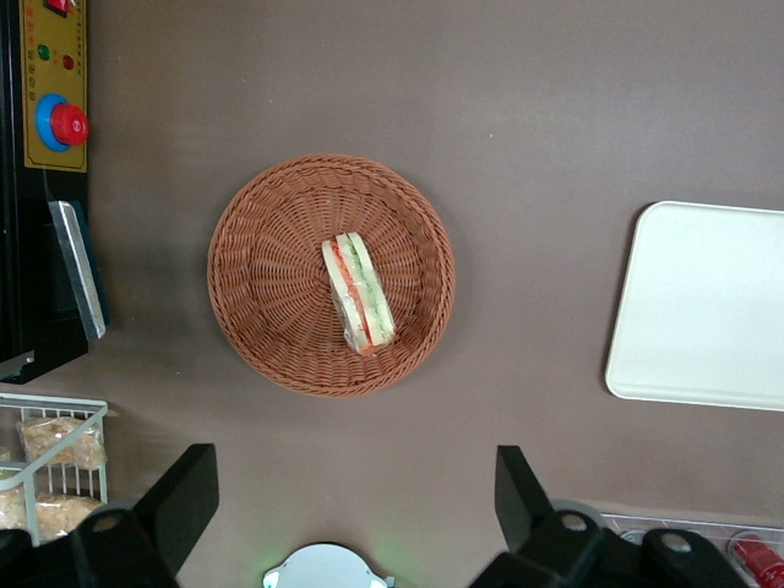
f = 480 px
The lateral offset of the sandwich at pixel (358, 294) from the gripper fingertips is 1 in to the left.
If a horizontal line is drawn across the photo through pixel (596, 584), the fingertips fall above it.
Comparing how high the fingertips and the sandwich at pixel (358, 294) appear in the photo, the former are lower.
